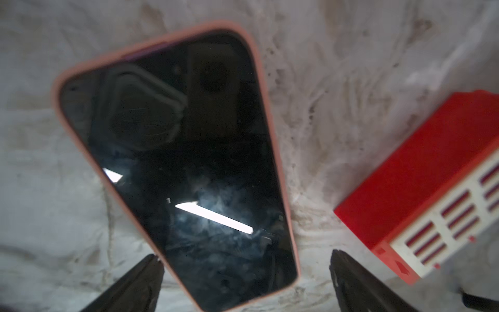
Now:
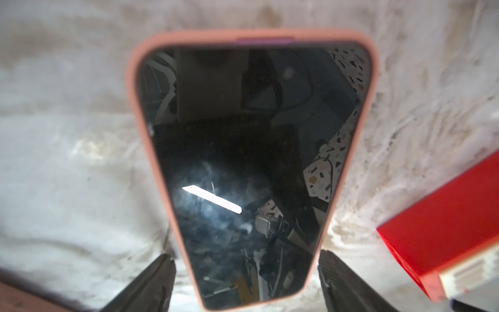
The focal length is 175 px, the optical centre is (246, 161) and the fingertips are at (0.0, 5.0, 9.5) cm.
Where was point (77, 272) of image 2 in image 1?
[25, 280]
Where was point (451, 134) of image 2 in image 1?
[372, 103]
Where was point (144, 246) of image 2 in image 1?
[89, 245]
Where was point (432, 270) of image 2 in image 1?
[381, 241]
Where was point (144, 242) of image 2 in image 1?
[88, 241]
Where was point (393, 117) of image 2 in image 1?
[303, 91]
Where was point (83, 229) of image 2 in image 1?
[23, 230]
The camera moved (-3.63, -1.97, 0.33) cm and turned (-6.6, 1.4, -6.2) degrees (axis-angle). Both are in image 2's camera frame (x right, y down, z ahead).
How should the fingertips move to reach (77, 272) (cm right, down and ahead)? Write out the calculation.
In image 1: (25, 280)
Lens distortion: small
Corrected for the turn = (25, 280) rotated by (6.6, -1.4, 6.2) degrees = (17, 232)
Parallax in x = 17 − 77 = -60 px
Pixels from centre = 17 − 246 = -229 px
Depth = (focal length × move right − pixels from centre × move ahead) ÷ parallax = (175 × (-3.63) − (-229) × 0.33) ÷ (-60) = (-635.25 − (-75.57)) ÷ (-60) = -559.68 ÷ (-60) = 9.3 cm
Right of the camera ≈ -9.0 cm
Down from the camera ≈ 5.5 cm
Offset = (right, down, depth) − fingertips = (-9.0, 5.5, 9.3) − (0.0, 5.0, 9.5) = (-9.0, 0.5, -0.2) cm
Would the fingertips close on that exact spot? no
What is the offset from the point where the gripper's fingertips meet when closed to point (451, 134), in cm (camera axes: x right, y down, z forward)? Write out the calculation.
In image 1: (372, 103)
Lens distortion: small
Corrected for the turn = (372, 103) rotated by (6.6, -1.4, 6.2) degrees = (377, 95)
Parallax in x = 377 − 451 = -74 px
Pixels from centre = 377 − 246 = 131 px
Depth = (focal length × move right − pixels from centre × move ahead) ÷ parallax = (175 × (-3.63) − 131 × 0.33) ÷ (-74) = (-635.25 − 43.23) ÷ (-74) = -678.48 ÷ (-74) = 9.2 cm
Right of the camera = (x − centre x) × depth ÷ focal length = (451 − 246) × 9.2 ÷ 175 = 10.8 cm
Down from the camera = (y − centre y) × depth ÷ focal length = (134 − 161) × 9.2 ÷ 175 = -1.4 cm
Offset = (right, down, depth) − fingertips = (10.8, -1.4, 9.2) − (0.0, 5.0, 9.5) = (10.8, -6.4, -0.3) cm
Would the fingertips close on that exact spot? no
